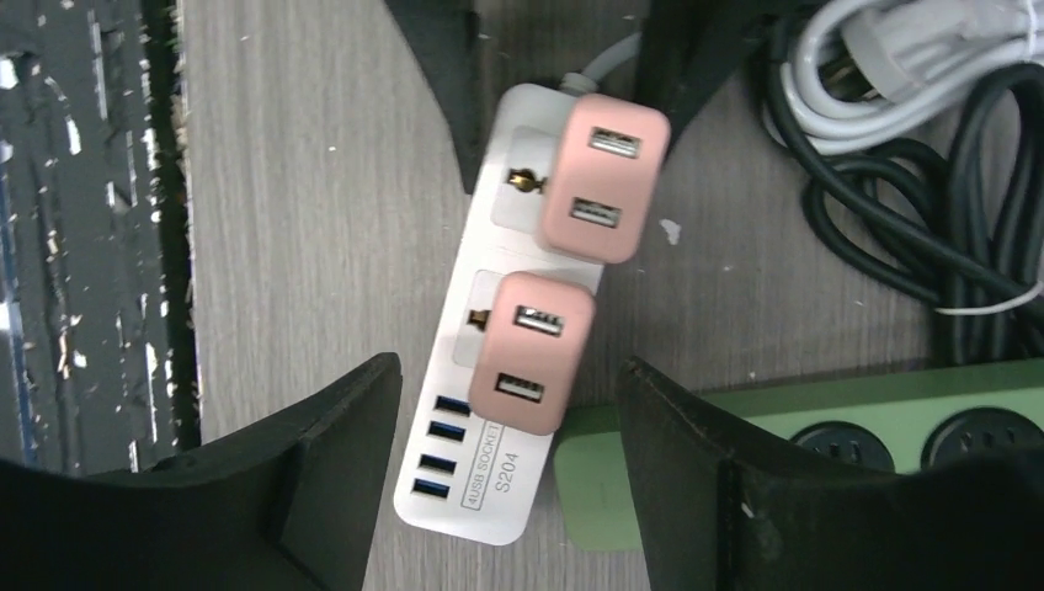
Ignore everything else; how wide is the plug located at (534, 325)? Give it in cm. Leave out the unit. 2.5
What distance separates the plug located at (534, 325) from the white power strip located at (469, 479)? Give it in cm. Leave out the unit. 7.8
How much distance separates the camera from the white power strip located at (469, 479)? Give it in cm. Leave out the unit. 18.7
